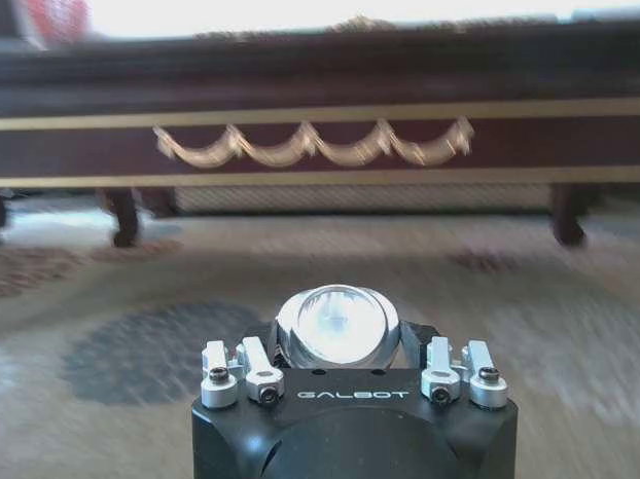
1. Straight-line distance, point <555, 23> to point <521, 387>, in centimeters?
~50.7 cm
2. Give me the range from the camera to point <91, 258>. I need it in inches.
~50.9 in
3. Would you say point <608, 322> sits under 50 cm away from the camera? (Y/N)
N
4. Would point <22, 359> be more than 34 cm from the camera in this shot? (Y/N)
Y
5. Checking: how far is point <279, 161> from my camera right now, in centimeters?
~60.2 cm
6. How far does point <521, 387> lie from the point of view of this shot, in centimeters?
~60.3 cm
